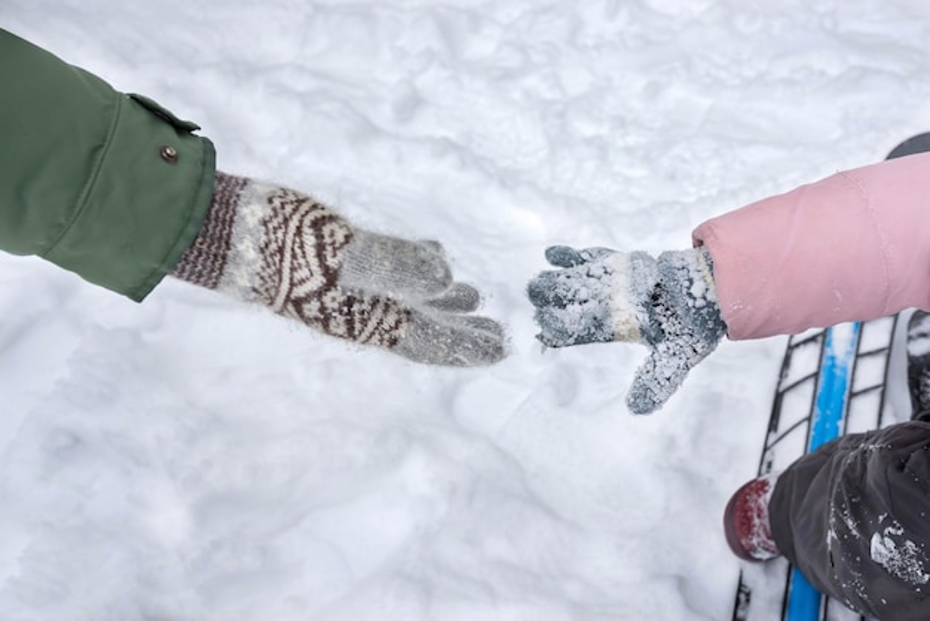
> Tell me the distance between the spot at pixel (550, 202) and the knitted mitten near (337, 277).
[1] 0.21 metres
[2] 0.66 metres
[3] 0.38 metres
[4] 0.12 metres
[3]
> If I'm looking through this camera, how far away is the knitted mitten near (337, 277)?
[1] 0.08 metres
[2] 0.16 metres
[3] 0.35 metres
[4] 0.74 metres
[4]
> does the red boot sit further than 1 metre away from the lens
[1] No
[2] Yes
[1]
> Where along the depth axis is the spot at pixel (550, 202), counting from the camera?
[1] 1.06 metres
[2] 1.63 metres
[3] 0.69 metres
[1]
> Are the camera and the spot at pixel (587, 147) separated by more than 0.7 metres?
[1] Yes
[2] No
[1]
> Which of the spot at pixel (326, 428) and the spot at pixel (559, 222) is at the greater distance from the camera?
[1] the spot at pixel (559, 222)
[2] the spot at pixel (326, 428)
[1]
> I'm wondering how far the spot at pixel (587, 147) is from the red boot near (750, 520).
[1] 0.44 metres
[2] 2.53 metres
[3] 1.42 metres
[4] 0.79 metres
[1]
